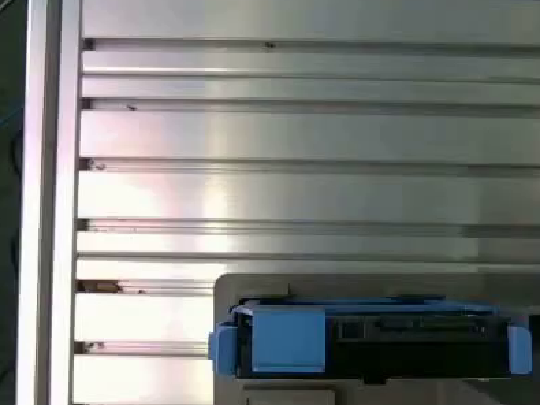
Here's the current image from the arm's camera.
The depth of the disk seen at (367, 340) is nineteen centimetres.
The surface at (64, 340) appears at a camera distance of thirty-five centimetres.
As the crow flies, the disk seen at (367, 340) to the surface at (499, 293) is eighteen centimetres.
